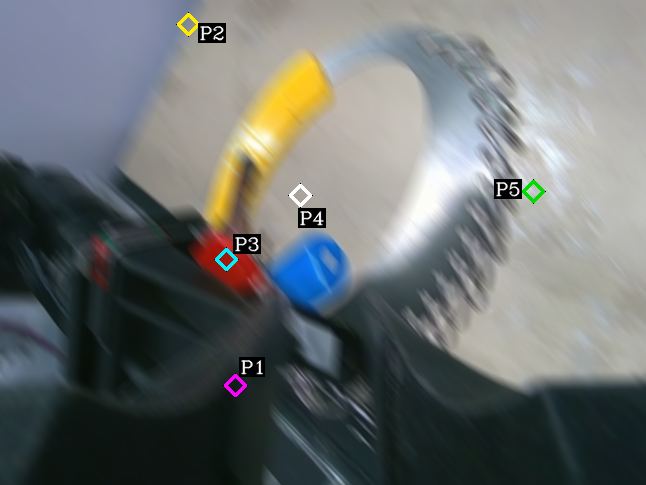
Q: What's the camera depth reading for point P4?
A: 49.8 centimetres.
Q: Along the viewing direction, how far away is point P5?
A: 36.8 centimetres.
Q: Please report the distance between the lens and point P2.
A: 70.7 centimetres.
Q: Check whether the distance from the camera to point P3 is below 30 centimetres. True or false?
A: True.
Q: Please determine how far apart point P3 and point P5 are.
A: 29.6 centimetres.
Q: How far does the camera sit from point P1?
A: 7.6 centimetres.
